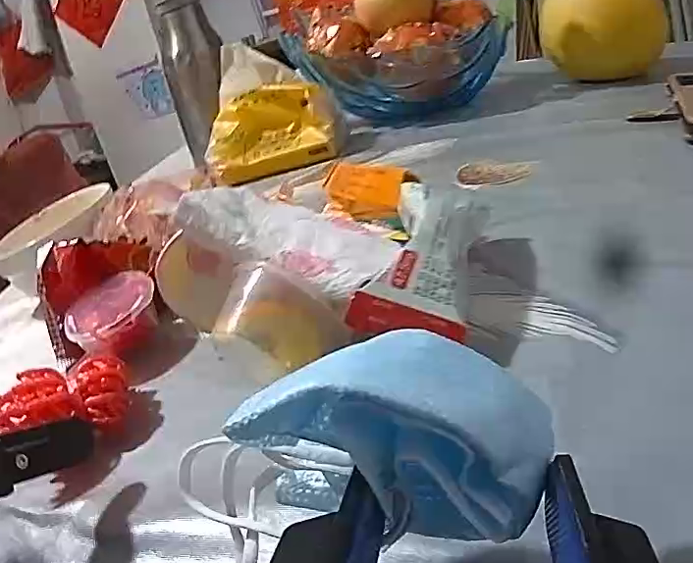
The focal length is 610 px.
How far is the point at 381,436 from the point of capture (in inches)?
4.47

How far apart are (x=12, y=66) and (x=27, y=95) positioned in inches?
7.91

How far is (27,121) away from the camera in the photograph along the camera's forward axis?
293.8 centimetres

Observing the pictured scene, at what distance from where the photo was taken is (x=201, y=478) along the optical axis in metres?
0.223

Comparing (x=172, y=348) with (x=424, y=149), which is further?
(x=424, y=149)

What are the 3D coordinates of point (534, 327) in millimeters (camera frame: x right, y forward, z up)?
(76, 238, -18)

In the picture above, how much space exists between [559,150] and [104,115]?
271.0 cm

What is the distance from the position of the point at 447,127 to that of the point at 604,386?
1.275 feet

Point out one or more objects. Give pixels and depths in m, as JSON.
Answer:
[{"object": "crumpled blue face mask", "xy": [405, 410], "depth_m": 0.112}]

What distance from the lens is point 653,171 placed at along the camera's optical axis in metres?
0.334

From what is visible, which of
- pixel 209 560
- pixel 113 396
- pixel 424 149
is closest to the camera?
pixel 209 560

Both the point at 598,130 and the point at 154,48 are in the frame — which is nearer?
the point at 598,130

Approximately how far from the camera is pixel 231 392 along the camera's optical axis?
26.8cm

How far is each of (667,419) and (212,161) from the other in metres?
0.490

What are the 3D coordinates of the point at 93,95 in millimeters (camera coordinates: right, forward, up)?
(-1235, 2627, 878)

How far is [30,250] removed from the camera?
0.407 metres

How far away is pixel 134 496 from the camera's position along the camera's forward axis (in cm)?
22.6

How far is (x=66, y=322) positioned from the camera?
32.3 centimetres
